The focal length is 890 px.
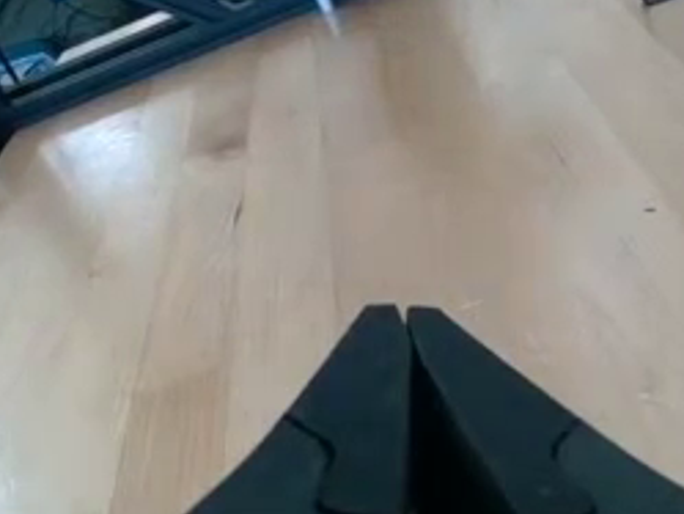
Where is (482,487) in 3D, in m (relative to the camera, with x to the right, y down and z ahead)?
(0.011, 0.018, 0.072)

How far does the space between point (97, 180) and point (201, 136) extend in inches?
3.11

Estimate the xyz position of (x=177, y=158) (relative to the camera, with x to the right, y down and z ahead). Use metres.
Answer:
(-0.108, -0.065, 0.580)

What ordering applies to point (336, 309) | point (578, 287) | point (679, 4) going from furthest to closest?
point (679, 4)
point (336, 309)
point (578, 287)

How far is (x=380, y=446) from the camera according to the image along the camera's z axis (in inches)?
2.83

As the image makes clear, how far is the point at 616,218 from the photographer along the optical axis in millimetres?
362

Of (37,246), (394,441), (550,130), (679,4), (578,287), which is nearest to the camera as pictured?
(394,441)

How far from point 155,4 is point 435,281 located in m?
0.442

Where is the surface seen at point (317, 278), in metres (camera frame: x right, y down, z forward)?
(-0.011, 0.009, 0.407)

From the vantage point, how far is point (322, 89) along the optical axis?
1.897ft

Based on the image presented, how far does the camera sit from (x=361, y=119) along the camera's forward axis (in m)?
0.521

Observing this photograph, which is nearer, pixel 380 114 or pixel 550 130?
pixel 550 130

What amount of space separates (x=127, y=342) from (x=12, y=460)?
7.3 centimetres

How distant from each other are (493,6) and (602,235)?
0.273m

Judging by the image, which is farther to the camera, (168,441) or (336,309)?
(336,309)

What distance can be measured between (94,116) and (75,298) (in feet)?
0.889

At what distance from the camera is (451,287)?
1.201 ft

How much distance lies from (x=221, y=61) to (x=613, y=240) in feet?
1.405

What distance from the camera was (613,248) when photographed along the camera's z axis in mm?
347

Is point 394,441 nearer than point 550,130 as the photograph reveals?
Yes

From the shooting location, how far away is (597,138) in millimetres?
412

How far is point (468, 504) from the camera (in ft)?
0.254

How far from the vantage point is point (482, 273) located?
1.196 ft
